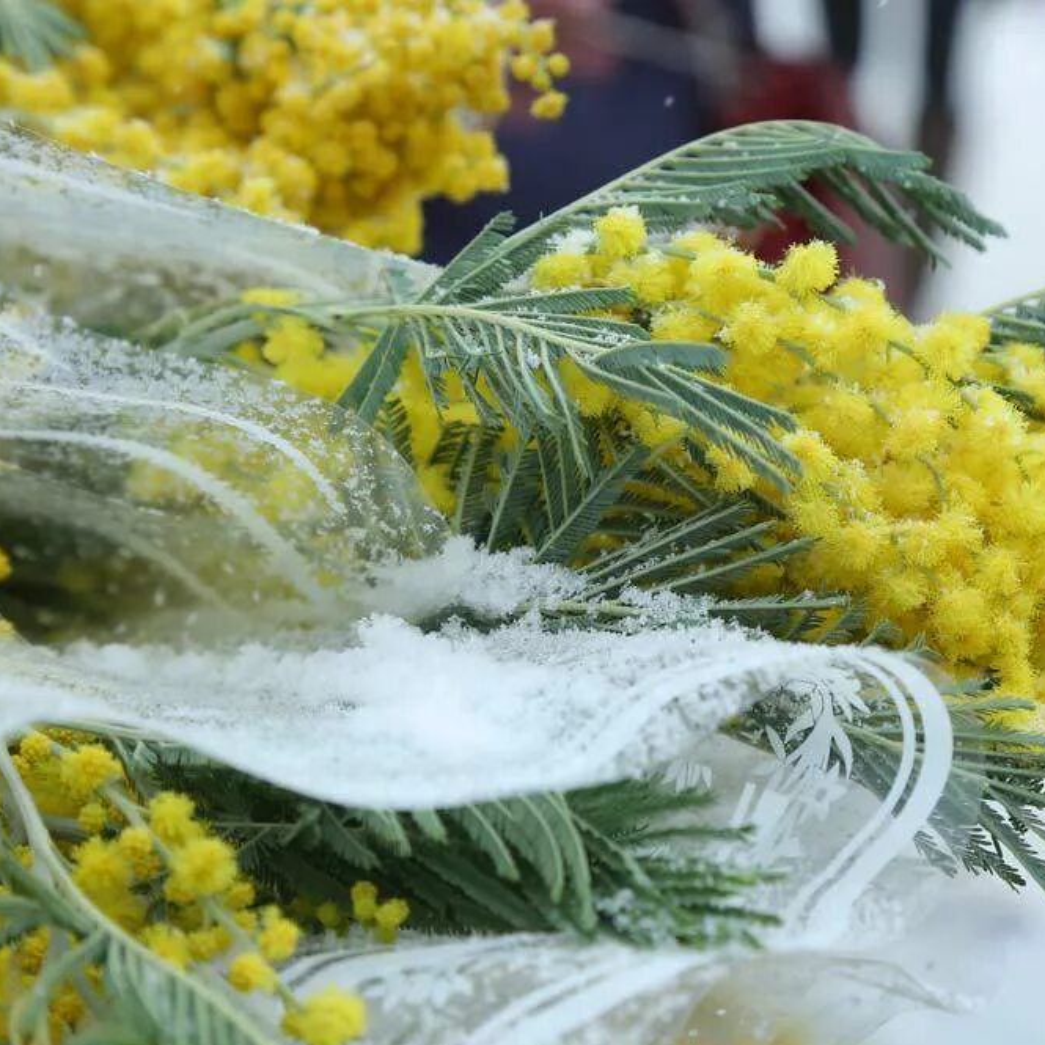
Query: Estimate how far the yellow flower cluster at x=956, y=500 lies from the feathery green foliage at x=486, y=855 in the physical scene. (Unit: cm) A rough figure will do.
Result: It's about 10 centimetres.
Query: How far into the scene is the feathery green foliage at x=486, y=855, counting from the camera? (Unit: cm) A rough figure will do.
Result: 38 centimetres, roughly.
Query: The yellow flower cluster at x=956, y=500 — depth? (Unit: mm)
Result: I'd say 419 millimetres.
